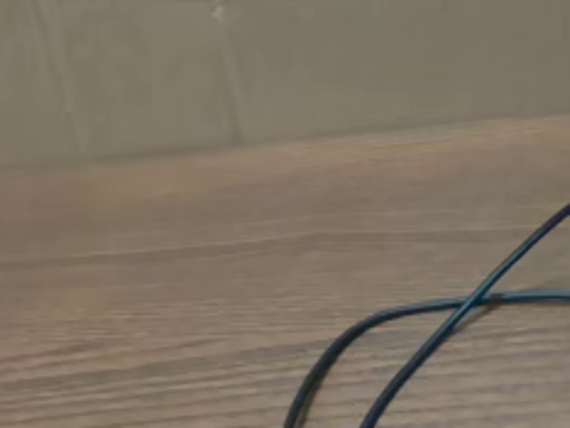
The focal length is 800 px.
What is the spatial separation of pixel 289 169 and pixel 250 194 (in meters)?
0.042

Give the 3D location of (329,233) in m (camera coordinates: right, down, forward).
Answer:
(0.028, 0.012, 0.509)

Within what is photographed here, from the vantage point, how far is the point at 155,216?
573 mm

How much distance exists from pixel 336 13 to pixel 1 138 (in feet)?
1.051

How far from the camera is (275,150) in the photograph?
0.634 metres

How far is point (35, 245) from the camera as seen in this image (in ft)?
1.869

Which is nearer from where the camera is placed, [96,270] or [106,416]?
[106,416]

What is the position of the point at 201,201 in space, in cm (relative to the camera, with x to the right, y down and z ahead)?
(-6.0, -1.0, 58.0)

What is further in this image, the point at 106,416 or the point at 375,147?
the point at 375,147

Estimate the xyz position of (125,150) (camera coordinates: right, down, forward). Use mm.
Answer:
(-137, -56, 685)

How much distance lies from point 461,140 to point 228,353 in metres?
0.265

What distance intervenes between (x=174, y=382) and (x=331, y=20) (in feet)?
1.029

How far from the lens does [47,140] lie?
2.274 feet

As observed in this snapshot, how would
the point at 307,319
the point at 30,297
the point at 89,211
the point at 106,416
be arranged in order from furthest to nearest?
the point at 89,211, the point at 30,297, the point at 307,319, the point at 106,416

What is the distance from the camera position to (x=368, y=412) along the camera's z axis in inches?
14.44

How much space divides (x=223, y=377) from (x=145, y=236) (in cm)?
17.3

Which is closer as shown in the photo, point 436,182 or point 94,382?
point 94,382

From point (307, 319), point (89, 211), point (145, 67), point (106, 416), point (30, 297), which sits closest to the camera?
point (106, 416)

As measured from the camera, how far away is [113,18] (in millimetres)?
630

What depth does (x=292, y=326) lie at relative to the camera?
432 mm

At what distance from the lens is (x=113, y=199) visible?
24.07 inches

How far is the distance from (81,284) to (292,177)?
0.564 ft

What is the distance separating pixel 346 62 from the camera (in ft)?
2.012
